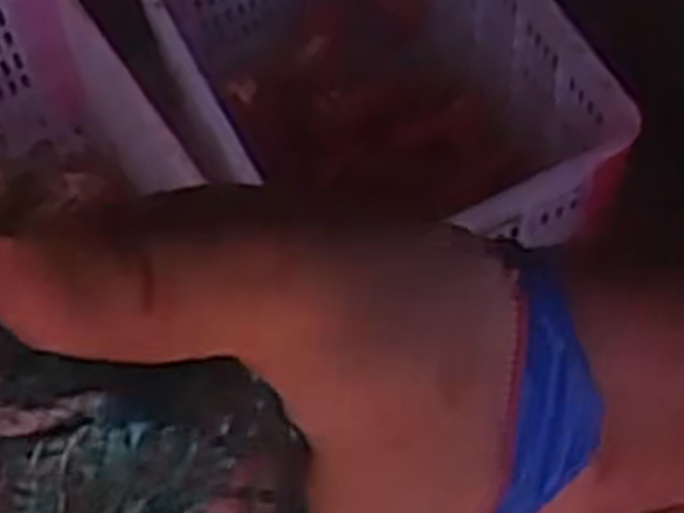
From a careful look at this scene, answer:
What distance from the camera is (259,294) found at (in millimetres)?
248

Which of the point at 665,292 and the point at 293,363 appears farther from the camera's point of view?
the point at 665,292

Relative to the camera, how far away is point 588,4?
4.947 feet

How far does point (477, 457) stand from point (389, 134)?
1.158m

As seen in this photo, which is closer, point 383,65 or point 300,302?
point 300,302

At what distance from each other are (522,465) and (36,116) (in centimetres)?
127.7

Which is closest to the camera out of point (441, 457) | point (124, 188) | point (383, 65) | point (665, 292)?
point (441, 457)

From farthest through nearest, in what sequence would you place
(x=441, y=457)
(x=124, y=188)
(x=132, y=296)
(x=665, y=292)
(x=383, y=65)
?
1. (x=383, y=65)
2. (x=124, y=188)
3. (x=665, y=292)
4. (x=441, y=457)
5. (x=132, y=296)

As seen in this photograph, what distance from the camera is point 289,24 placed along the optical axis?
1553 millimetres

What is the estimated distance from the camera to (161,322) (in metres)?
0.243

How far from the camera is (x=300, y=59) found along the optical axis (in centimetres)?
158.4

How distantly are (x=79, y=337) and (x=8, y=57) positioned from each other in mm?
1228

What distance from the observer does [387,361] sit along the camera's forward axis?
256 millimetres

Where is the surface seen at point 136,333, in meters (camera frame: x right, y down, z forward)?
(-0.039, 0.015, 0.242)

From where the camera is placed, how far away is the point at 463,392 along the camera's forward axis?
266 millimetres

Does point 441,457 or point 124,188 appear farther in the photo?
point 124,188

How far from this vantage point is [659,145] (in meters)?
1.566

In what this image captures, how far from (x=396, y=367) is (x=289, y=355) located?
2.2cm

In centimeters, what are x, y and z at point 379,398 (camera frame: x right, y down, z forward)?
(0.7, 2.8, 25.9)

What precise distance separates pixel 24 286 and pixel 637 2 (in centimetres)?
137.9

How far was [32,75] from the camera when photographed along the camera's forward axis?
56.37 inches

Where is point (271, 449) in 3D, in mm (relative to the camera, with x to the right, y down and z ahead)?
(-15, 41, 274)
